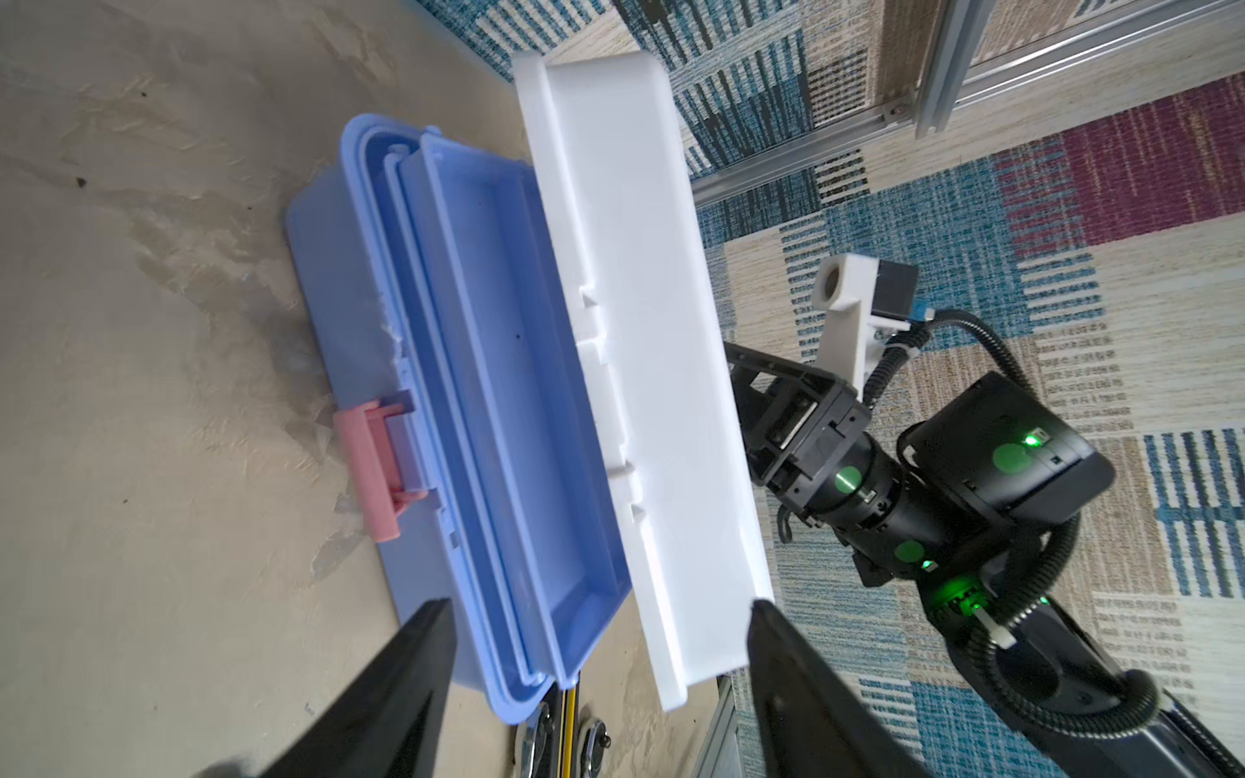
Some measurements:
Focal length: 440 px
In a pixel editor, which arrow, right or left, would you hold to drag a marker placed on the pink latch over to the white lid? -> right
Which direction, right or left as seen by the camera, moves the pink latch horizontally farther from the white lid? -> left
